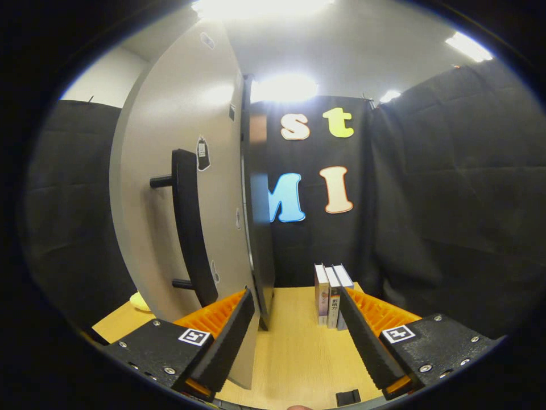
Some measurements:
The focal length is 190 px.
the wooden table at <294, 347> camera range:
40.1 centimetres
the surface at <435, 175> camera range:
57.7 centimetres
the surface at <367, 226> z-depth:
96.0 centimetres
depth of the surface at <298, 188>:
102.7 centimetres
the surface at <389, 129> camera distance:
84.3 centimetres
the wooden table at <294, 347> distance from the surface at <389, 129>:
126.1 centimetres
